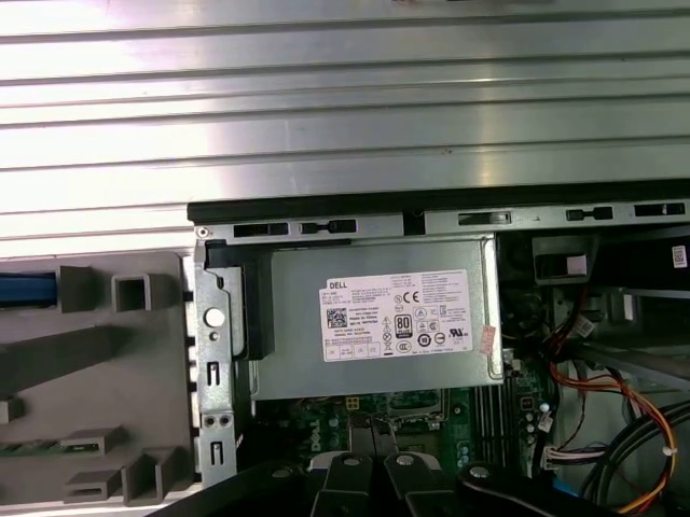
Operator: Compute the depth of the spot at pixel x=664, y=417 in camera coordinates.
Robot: 28.3 centimeters.
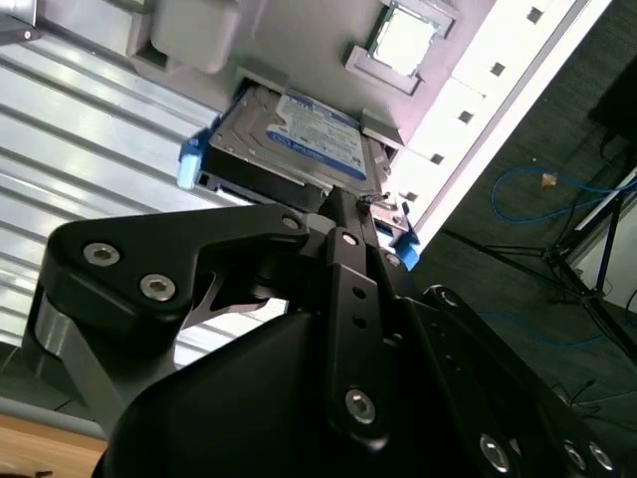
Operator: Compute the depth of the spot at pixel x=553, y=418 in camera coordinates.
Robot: 8.5 centimeters.
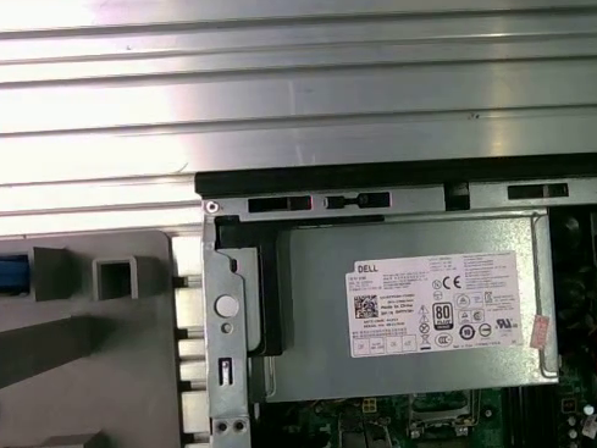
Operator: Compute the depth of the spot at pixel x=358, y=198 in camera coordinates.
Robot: 20.5 centimeters.
